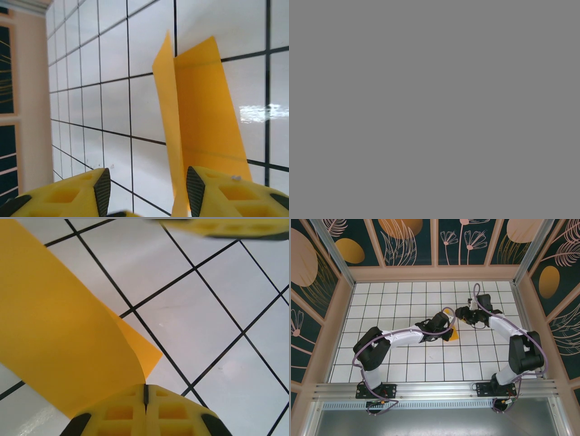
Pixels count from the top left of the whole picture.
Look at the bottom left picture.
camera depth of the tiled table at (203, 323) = 20.7 cm.
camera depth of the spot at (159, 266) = 20.8 cm.
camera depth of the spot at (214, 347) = 20.4 cm.
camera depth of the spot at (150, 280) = 20.0 cm.
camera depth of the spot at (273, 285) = 25.7 cm.
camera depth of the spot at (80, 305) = 17.0 cm.
